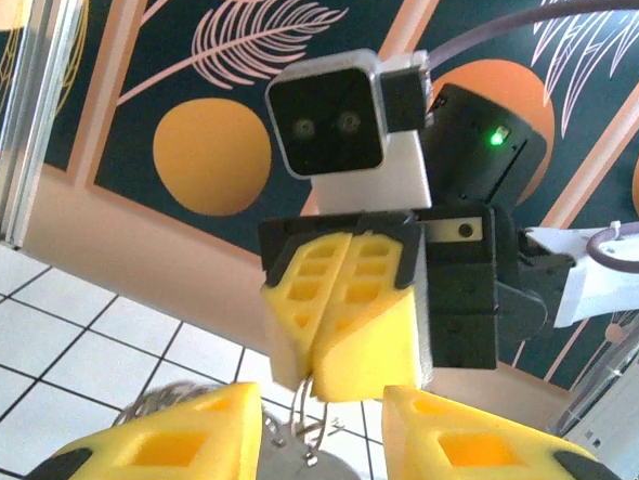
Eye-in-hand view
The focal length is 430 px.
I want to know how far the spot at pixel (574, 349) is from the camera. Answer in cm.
About 75.8 cm from the camera.
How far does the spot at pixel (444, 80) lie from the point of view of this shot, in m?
About 0.607 m.
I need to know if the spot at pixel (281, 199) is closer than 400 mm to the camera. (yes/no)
no
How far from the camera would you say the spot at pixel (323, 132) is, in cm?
I'd estimate 17.0 cm.
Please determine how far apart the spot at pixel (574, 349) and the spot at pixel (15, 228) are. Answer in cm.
Around 95.9 cm.
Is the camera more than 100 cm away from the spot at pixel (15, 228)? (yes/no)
no
